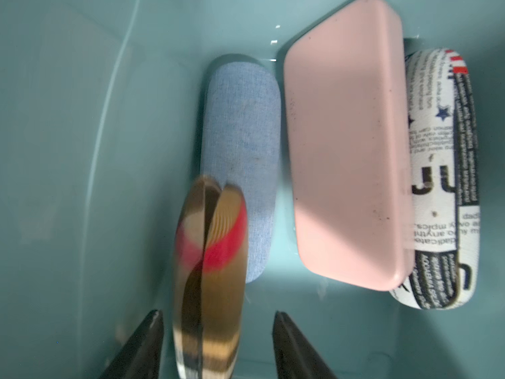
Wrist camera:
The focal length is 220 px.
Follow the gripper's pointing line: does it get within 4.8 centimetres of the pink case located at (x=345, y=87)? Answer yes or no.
No
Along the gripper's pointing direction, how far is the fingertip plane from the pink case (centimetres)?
8.8 centimetres
